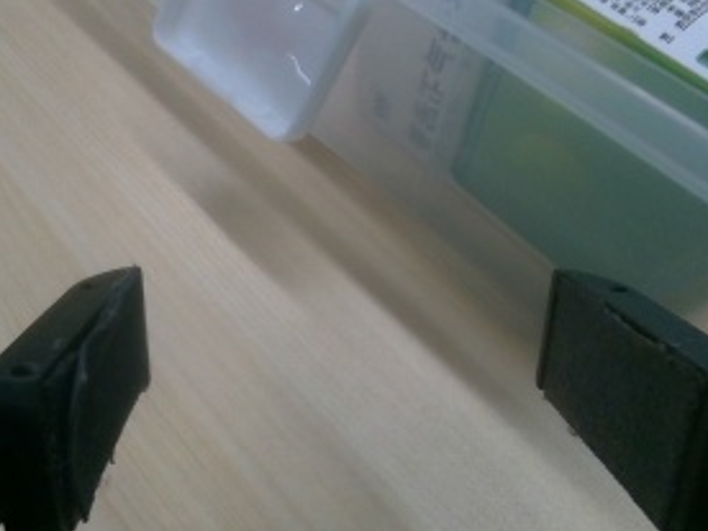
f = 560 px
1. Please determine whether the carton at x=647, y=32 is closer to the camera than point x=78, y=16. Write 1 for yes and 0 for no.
1
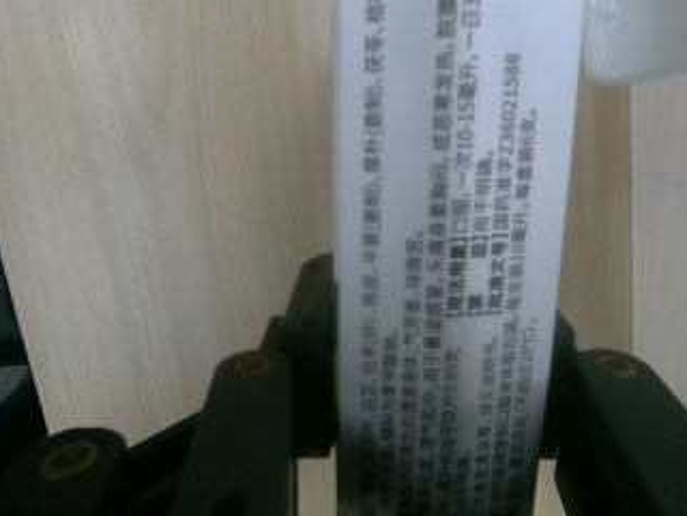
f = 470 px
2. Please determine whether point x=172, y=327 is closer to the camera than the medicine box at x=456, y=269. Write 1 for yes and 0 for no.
0
